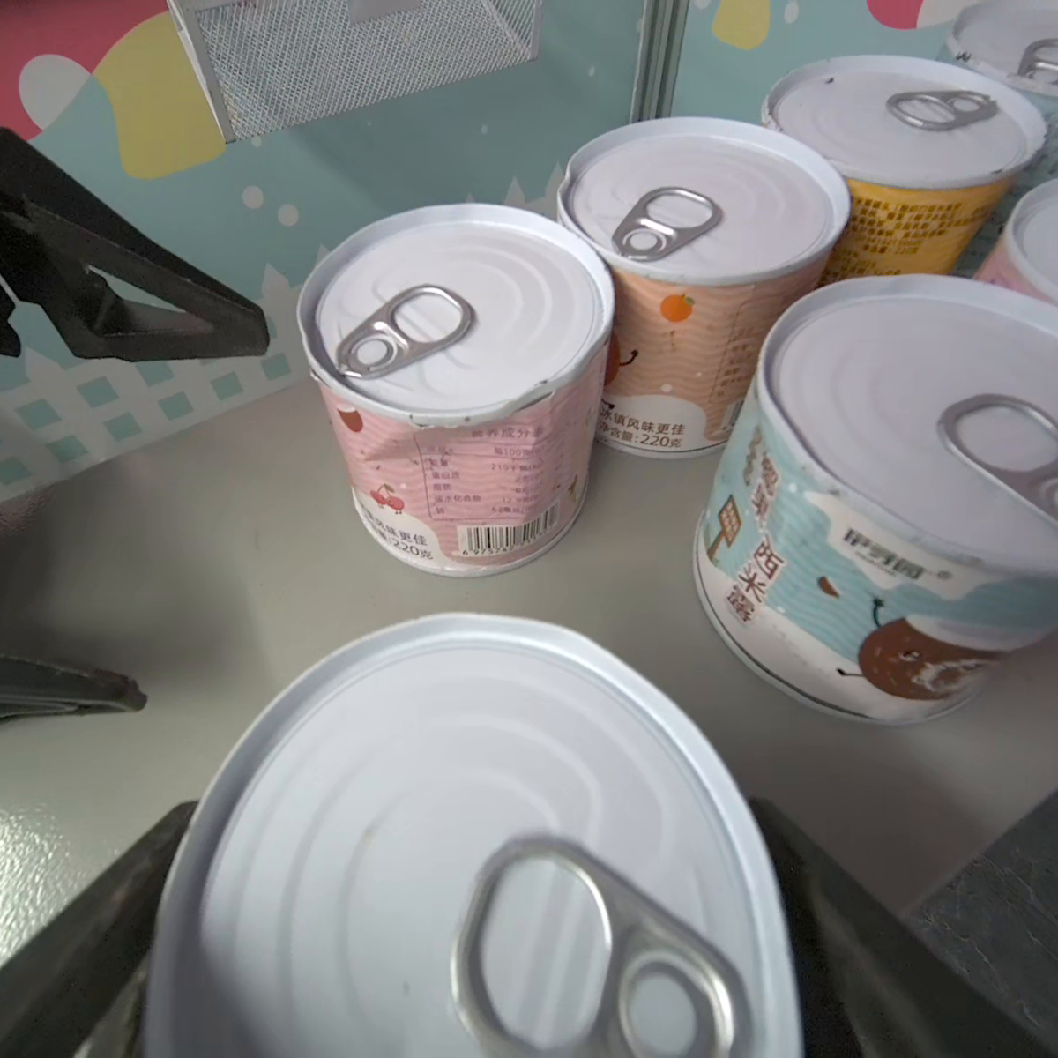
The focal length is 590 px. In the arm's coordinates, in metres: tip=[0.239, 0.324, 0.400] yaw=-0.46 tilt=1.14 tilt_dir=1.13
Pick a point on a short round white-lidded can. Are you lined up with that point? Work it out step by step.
Short round white-lidded can: pixel (473, 861)
Going straight down, the gripper lands at: (467, 843)
Error right in the picture ≈ 0.002 m
Error up in the picture ≈ -0.007 m
Picture right, in the arm's axes = (cos(yaw), sin(yaw)) = (cos(-0.46), sin(-0.46)) = (0.896, -0.444)
Picture up, in the arm's axes = (-sin(yaw), cos(yaw)) = (0.444, 0.896)
Move = error right * picture right + error up * picture up = 0.002 * (0.896, -0.444) + (-0.007) * (0.444, 0.896) = (-0.001, -0.007) m
Goal = tip + move = (0.239, 0.324) + (-0.001, -0.007) = (0.238, 0.317) m
Length of the move = sqrt((-0.001)^2 + (-0.007)^2) = 0.007 m
Lined up (within 0.02 m)? 0.007 < 0.02, so yes
